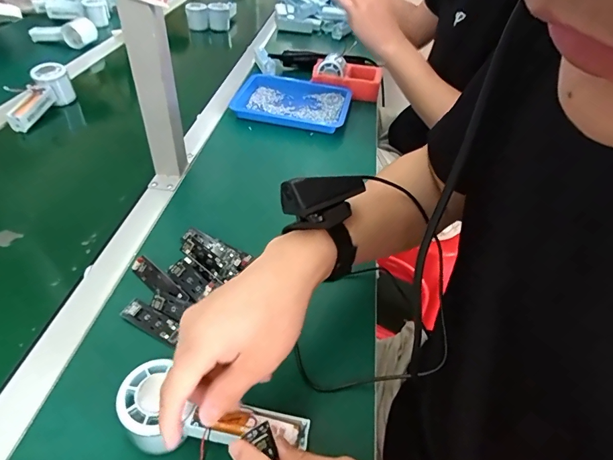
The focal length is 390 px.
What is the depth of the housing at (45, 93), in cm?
70.6
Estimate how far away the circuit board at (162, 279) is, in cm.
44.2
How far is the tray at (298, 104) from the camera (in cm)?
79.8
